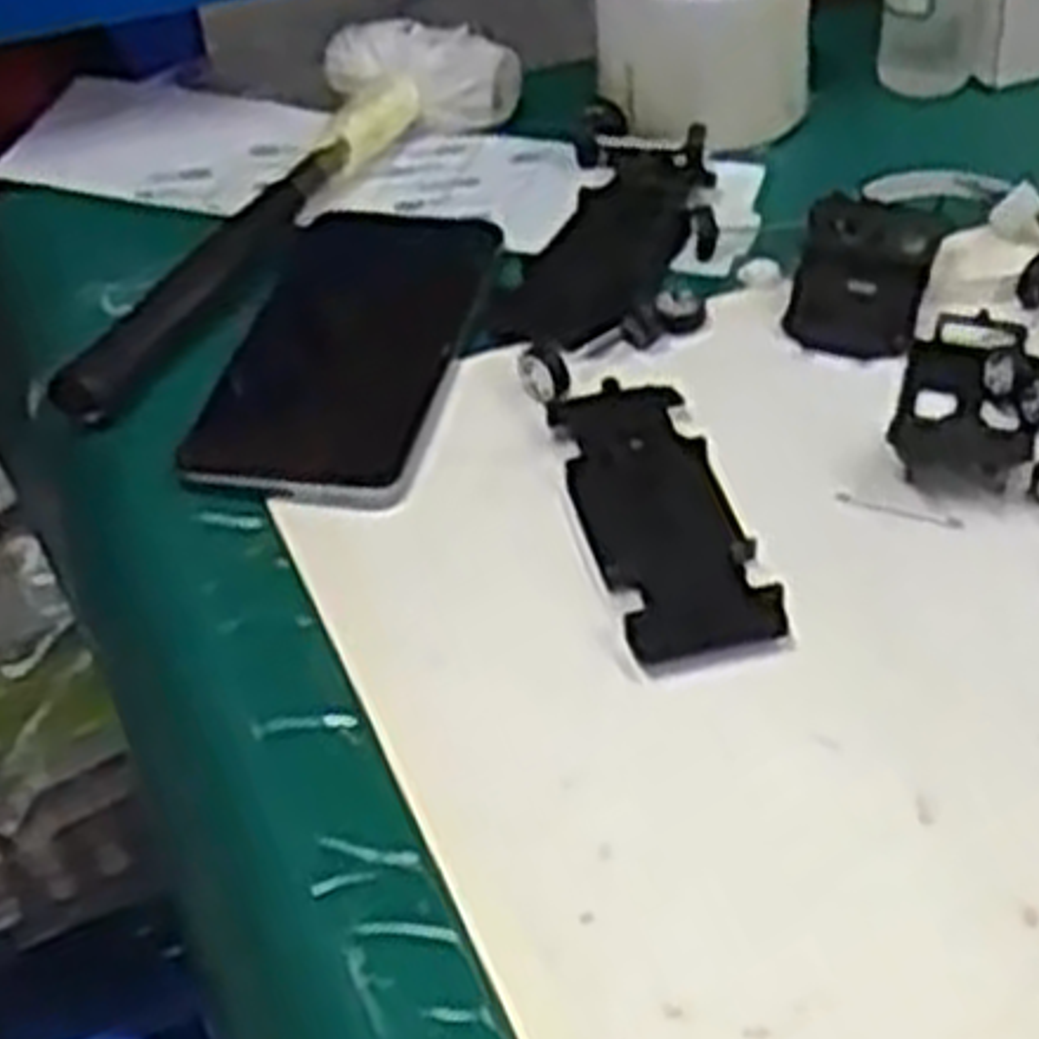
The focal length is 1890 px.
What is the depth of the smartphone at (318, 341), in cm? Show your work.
Edges: (182, 477), (500, 233)
Physical span across the line of sight ~ 14.1 cm
Span in pixels = sqrt((500 - 182)**2 + (477 - 233)**2) = 401 px
Depth = focal length * physical span / span in pixels = 1890 * 14.1 / 401 = 66.5 cm
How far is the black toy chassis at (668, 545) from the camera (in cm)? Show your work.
Edges: (608, 379), (721, 656)
Physical span across the line of sight ~ 9.4 cm
Span in pixels = sqrt((721 - 608)**2 + (656 - 379)**2) = 299 px
Depth = focal length * physical span / span in pixels = 1890 * 9.4 / 299 = 59.4 cm
